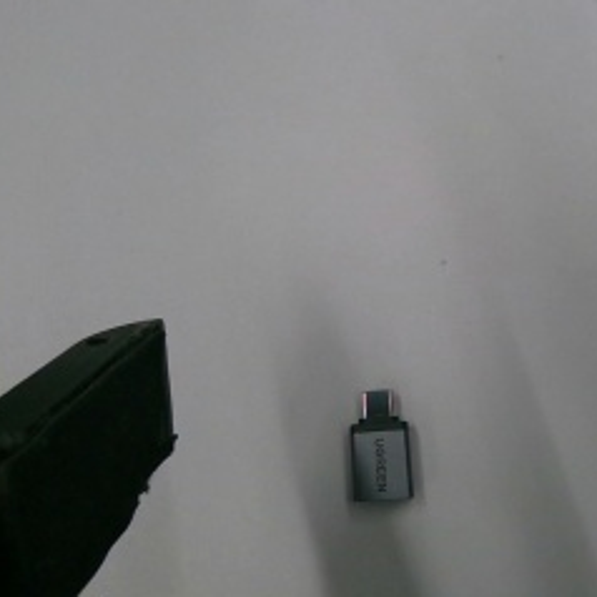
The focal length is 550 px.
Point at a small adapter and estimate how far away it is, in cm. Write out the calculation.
Pixel: (382, 482)
Edge pixels: (382, 392), (382, 500)
Size in pixels = 500 - 392 = 108 px
Real size ≈ 2.6 cm
Depth = focal length · real size / size in pixels = 550 · 2.6 / 108 = 13.2 cm
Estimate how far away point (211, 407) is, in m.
0.143
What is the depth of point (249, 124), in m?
0.171
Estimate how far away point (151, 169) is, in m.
0.168
